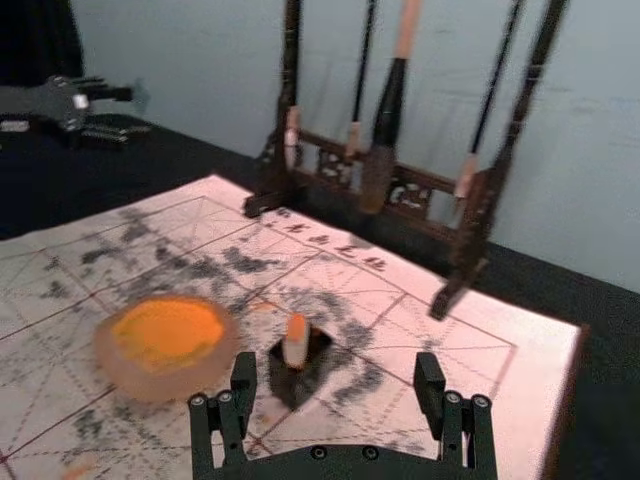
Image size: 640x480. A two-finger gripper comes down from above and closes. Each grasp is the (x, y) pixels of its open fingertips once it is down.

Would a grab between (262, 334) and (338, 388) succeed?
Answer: Yes

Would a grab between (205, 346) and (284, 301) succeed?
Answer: No

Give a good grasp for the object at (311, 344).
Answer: [[280, 334], [329, 381]]

